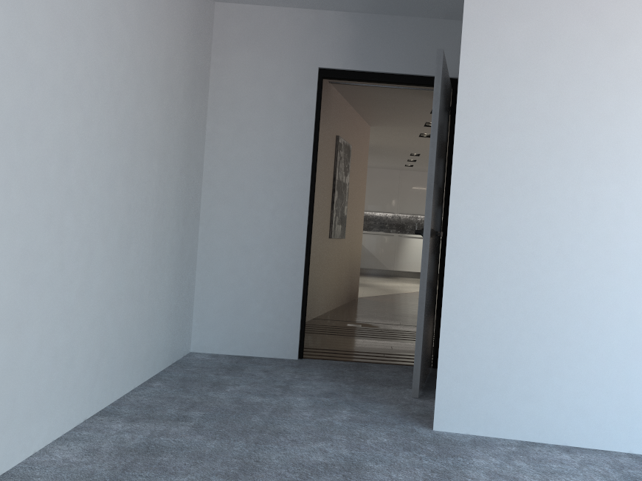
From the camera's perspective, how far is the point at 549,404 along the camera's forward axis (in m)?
3.00

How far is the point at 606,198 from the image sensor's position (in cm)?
294

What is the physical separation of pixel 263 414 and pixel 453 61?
2.80 metres

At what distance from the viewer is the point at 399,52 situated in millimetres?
4596

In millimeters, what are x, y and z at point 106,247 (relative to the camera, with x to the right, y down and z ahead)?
(-993, 32, 3123)

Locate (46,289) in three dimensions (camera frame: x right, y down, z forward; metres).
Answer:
(-1.05, 0.19, 2.59)

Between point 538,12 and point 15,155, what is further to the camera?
point 538,12

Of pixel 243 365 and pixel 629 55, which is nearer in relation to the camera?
pixel 629 55

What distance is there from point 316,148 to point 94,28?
2076 mm

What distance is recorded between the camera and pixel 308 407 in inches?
135

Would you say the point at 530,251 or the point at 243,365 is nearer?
the point at 530,251

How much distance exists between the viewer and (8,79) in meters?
2.23

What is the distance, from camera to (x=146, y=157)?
356 cm

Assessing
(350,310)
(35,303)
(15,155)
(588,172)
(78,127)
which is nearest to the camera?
(15,155)

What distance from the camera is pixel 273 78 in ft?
15.3

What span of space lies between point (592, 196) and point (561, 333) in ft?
2.18

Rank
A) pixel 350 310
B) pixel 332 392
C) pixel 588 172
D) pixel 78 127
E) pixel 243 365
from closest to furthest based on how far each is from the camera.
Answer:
pixel 78 127 → pixel 588 172 → pixel 332 392 → pixel 243 365 → pixel 350 310

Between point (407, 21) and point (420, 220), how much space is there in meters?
11.1

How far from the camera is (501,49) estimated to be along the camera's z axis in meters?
3.06

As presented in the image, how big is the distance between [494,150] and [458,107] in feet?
0.89

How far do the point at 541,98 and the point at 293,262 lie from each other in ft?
7.32

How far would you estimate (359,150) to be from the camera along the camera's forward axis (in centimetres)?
871

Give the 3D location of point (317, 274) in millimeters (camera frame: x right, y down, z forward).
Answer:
(-31, 358, 6956)
